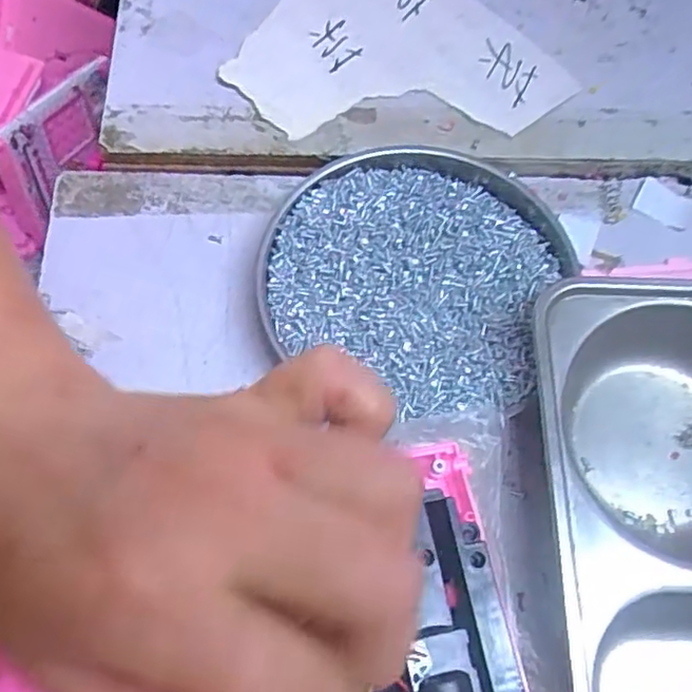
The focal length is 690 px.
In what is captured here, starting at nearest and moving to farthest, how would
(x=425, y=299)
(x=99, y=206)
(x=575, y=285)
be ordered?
(x=575, y=285)
(x=425, y=299)
(x=99, y=206)

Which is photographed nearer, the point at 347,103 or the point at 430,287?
the point at 430,287

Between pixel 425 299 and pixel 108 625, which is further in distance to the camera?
pixel 425 299

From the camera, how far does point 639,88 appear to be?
363 mm

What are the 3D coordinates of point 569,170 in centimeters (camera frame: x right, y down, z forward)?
(11.2, -8.8, 34.5)

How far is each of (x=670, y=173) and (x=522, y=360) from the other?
14.8cm

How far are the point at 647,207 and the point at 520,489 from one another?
0.161m

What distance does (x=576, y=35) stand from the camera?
1.232 feet

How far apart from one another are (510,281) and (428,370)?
0.055m

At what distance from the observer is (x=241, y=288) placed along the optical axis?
12.21 inches

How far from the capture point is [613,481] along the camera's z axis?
0.278 metres

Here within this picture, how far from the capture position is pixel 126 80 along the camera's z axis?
346 millimetres

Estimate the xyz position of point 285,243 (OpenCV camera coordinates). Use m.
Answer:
(-0.026, -0.045, 0.299)

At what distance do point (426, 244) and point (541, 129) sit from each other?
3.81 inches

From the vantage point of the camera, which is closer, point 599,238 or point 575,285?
point 575,285

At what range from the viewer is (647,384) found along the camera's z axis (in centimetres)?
29.5

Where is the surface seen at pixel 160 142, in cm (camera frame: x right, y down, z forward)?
(-8.8, -9.7, 32.8)

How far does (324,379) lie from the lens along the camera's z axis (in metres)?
0.177

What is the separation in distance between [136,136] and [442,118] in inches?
5.92

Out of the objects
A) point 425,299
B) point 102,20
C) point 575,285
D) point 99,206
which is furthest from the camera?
point 102,20

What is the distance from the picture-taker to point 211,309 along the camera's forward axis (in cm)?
31.3

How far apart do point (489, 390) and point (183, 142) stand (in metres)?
0.188

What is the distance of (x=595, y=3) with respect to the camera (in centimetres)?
39.1
